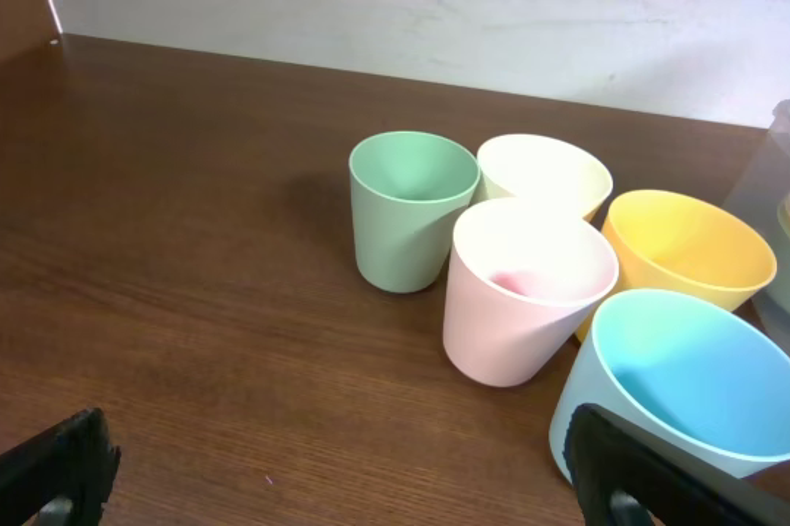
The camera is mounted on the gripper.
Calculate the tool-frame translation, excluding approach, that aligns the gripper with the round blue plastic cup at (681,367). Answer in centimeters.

Shift 15.7 centimeters right and 6.8 centimeters down.

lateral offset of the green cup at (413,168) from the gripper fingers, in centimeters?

Approximately 4.4 centimeters right.

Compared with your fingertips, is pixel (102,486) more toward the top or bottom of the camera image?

Pixel (102,486) is nearer the bottom of the camera image than the fingertips.

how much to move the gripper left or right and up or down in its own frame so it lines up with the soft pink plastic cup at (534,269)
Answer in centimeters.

It's 10.8 centimeters right and 4.9 centimeters down.

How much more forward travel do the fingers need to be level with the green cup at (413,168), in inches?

Roughly 9.3 inches ahead of the tips.

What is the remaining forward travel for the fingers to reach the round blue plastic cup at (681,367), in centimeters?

Around 10.6 centimeters to go.

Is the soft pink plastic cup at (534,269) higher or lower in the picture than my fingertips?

The soft pink plastic cup at (534,269) is higher in the picture.

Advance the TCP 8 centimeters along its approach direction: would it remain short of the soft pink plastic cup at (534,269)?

Yes

